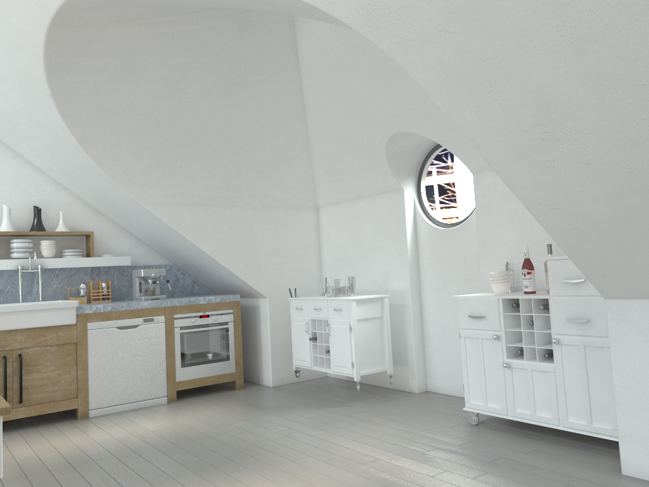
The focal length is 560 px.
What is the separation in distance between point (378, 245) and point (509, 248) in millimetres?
1509

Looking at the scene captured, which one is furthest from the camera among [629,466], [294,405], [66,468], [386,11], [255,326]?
[255,326]

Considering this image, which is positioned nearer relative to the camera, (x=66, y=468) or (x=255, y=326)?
(x=66, y=468)

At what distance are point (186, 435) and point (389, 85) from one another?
304 centimetres

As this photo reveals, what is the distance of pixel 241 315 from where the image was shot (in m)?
6.32

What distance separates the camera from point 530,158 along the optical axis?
93.6 inches

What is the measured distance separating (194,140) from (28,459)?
9.04 ft

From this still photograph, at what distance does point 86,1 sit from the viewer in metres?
3.04

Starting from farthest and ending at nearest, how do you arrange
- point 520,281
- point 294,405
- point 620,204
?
point 294,405 → point 520,281 → point 620,204

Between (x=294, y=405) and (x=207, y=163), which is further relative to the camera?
(x=207, y=163)

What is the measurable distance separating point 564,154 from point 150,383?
14.1 feet

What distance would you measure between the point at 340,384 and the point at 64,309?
2.70 meters

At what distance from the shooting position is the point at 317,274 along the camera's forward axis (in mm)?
6270

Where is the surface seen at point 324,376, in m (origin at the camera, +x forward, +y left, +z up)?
(6.18, 0.00, -1.65)

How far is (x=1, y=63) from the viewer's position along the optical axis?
3.99 m

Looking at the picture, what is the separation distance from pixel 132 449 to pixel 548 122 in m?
3.37

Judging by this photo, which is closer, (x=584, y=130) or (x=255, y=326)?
(x=584, y=130)

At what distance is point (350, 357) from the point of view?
4.84m

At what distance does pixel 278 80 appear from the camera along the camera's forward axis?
4.73m

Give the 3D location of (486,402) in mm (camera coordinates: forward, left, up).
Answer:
(3870, -1116, -1214)

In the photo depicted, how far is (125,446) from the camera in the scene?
396 cm

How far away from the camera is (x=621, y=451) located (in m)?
2.94

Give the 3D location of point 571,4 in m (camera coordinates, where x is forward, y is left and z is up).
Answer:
(1.73, -0.76, 0.68)
